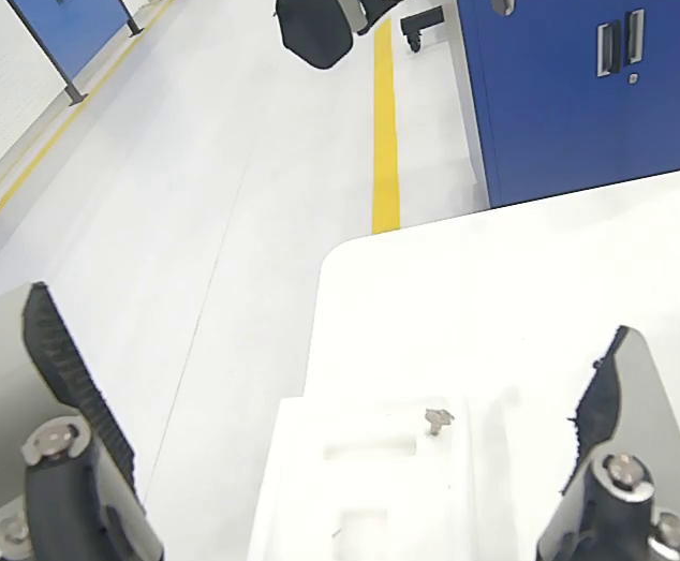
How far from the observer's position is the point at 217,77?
3319 mm

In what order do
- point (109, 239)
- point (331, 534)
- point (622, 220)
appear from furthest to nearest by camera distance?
point (109, 239) → point (622, 220) → point (331, 534)

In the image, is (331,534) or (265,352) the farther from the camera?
(265,352)

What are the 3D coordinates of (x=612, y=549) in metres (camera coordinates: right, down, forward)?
(0.039, 0.038, 0.070)

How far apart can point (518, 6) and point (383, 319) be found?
0.763 meters

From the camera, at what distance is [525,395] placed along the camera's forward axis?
0.516 m

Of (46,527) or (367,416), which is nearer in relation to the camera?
(46,527)

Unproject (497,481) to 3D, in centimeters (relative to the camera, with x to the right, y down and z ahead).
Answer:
(14.6, 18.6, 46.4)

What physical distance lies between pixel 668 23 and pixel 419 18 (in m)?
1.708

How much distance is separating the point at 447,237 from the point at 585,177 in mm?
769

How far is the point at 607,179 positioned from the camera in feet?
4.227

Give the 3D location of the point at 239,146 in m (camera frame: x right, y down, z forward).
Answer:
(-0.488, -0.652, 2.531)

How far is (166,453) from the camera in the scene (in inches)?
54.01

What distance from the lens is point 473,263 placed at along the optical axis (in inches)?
26.35

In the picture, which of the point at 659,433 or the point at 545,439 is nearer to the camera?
the point at 659,433

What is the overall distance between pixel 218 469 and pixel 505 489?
0.990m

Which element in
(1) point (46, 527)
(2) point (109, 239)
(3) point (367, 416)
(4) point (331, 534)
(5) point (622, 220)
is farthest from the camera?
(2) point (109, 239)

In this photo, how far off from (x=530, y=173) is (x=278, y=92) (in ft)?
6.201

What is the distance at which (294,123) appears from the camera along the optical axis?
98.86 inches

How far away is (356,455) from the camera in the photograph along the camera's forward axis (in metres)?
0.498

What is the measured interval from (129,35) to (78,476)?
19.074 feet

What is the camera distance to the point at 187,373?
1.560 metres

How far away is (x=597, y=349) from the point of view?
0.524 metres
